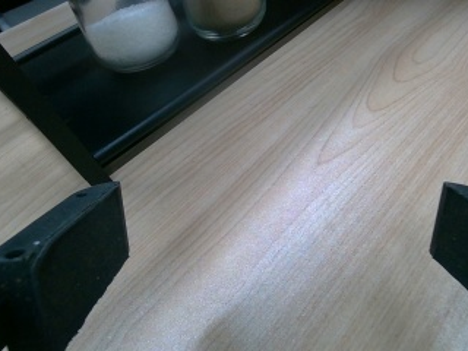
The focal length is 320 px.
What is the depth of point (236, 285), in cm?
12.2
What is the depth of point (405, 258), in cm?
11.6
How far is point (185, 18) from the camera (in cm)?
26.2
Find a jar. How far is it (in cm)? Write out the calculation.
Position in the image: (130, 27)
Endpoints: (85, 35), (177, 35)
Apparent size = 177 - 85 = 92 px
Actual size: about 6.1 cm
Depth = focal length * actual size / apparent size = 320 * 6.1 / 92 = 21.2 cm
